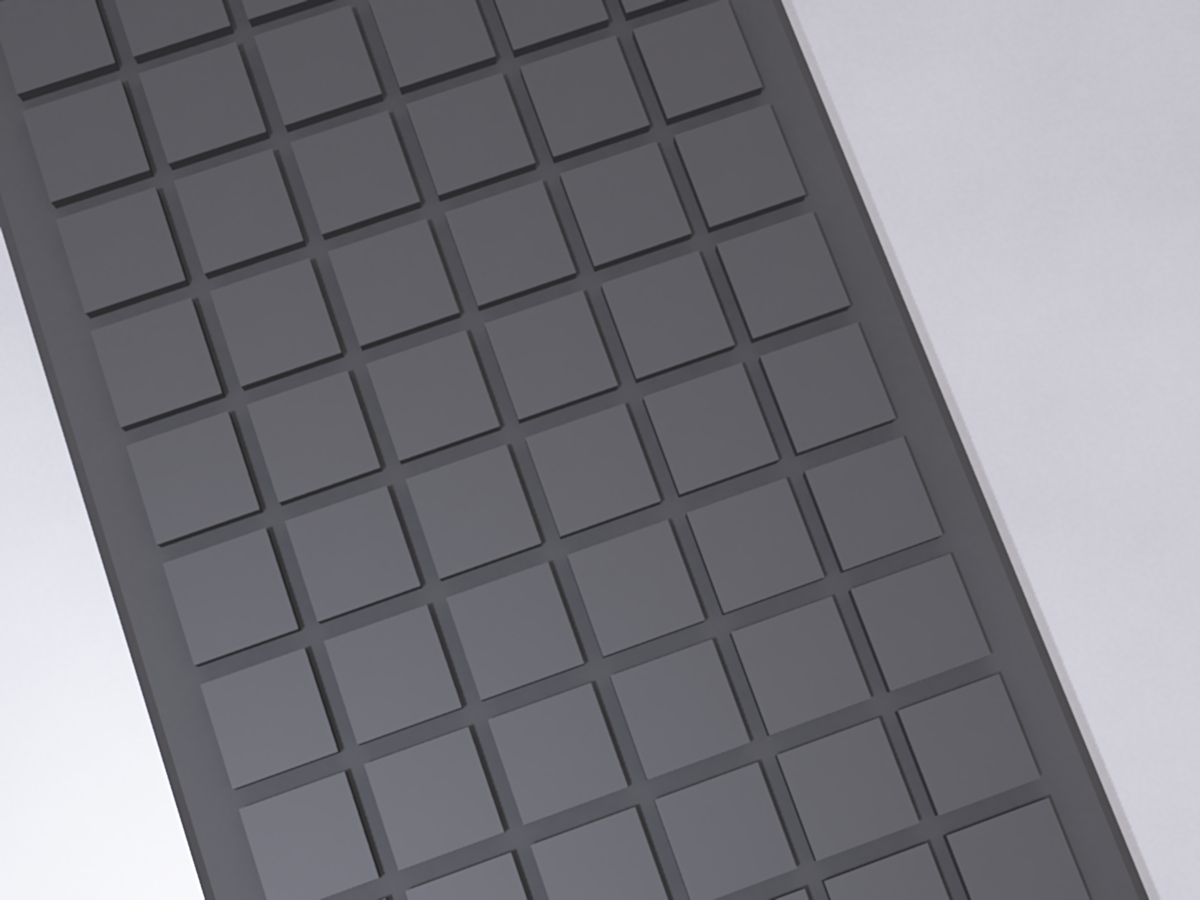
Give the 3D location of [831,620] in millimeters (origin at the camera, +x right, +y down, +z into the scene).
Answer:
(34, 25, 262)

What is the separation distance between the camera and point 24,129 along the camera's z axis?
0.919 ft

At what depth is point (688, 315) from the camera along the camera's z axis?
27.2cm

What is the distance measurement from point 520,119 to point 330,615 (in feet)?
0.28

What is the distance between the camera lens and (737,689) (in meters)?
0.26

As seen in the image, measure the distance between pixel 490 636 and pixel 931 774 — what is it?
0.221 ft

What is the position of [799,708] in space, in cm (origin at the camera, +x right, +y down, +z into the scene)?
(2.9, 3.8, 25.9)

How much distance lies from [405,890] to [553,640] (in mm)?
42

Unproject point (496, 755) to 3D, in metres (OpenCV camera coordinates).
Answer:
(-0.015, 0.045, 0.261)

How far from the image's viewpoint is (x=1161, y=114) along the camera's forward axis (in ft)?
0.98

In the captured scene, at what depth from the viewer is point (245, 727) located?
0.26m

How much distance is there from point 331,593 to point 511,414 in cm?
3.8

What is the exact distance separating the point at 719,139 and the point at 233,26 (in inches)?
3.16

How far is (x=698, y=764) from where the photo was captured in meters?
0.26

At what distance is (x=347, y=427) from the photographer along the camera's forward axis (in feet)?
0.88

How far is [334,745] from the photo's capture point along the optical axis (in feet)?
0.84

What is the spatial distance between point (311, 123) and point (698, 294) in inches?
2.65

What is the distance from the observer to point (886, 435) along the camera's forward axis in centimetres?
27.1
